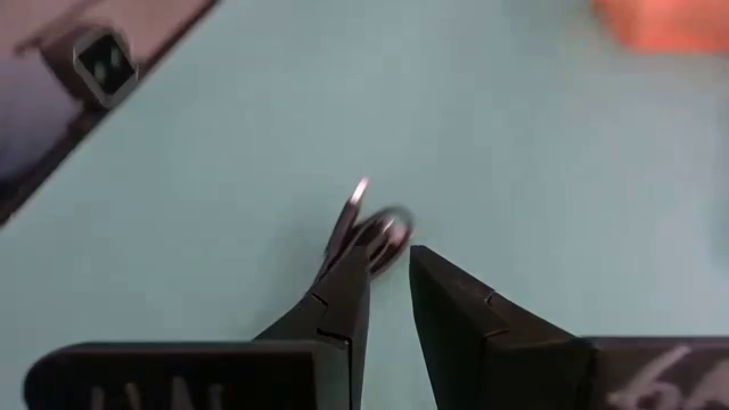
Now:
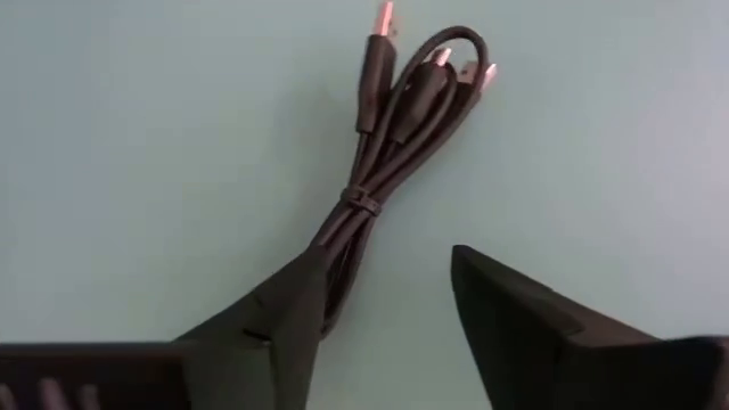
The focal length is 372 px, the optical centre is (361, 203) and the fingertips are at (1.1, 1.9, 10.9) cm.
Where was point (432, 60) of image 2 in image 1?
[383, 217]
